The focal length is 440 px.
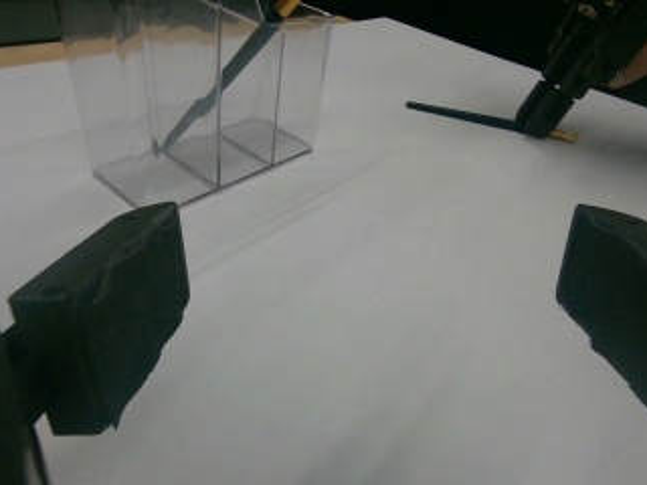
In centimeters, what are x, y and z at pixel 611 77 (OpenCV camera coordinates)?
(21.5, -12.3, 31.5)

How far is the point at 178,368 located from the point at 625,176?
1.219 feet

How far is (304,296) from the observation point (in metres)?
0.198

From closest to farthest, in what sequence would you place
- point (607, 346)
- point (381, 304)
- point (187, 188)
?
point (607, 346) → point (381, 304) → point (187, 188)

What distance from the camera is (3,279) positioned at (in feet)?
0.598

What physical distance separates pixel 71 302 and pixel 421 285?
173mm

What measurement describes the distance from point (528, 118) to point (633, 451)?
302 mm

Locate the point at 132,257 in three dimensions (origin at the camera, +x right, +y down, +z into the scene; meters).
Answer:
(-0.033, 0.003, 0.077)

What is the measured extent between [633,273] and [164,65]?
0.602ft

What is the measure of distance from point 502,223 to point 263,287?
0.519 ft

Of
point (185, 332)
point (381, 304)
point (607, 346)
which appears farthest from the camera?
point (381, 304)

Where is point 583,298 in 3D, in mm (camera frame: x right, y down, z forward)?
(52, 11, 85)

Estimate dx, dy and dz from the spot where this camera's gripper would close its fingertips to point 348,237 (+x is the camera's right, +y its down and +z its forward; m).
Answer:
(-0.001, -0.005, 0.125)

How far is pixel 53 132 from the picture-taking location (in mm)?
277

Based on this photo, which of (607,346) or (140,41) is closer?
(607,346)

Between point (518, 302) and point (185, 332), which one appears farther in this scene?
point (518, 302)

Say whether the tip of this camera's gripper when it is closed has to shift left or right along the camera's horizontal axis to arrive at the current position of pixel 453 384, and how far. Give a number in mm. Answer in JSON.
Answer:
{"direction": "right", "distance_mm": 37}

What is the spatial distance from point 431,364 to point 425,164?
176 mm

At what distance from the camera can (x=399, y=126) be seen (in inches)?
14.17

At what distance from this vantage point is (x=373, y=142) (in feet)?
1.083

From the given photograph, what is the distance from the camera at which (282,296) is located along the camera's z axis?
7.73 inches

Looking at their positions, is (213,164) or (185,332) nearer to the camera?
(185,332)

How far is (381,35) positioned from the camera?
1.916 feet

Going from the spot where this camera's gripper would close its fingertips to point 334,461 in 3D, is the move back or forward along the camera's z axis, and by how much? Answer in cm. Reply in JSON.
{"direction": "forward", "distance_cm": 3.1}

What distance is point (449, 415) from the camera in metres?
0.160

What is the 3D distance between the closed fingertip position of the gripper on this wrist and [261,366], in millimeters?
81

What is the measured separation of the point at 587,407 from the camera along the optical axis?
171 mm
